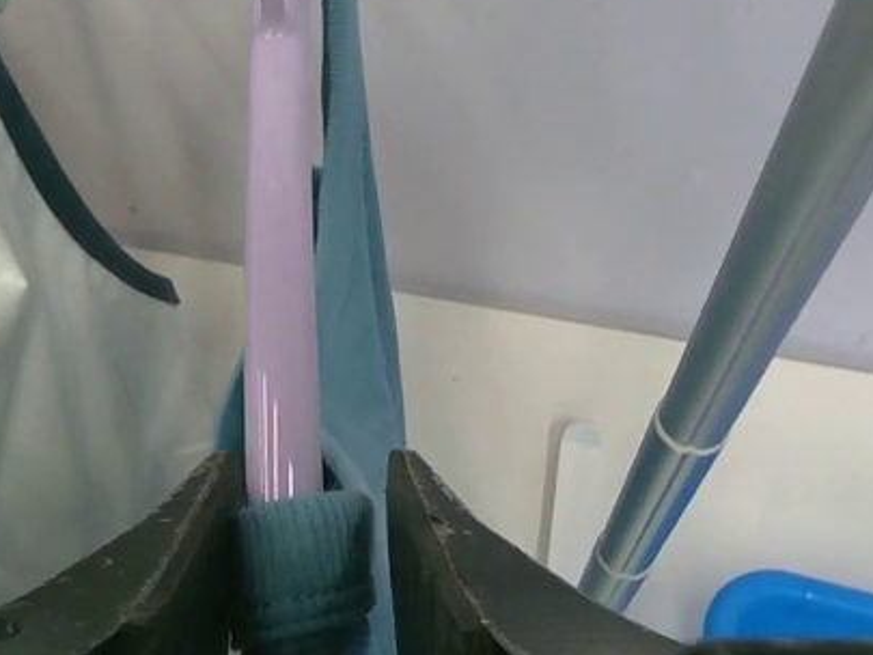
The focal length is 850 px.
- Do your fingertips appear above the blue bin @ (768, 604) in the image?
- Yes.
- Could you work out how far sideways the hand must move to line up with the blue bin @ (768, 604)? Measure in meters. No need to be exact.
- About 0.24 meters right, I think.
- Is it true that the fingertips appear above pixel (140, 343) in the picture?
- No.
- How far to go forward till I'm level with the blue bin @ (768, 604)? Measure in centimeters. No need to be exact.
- About 11 centimeters along the axis.
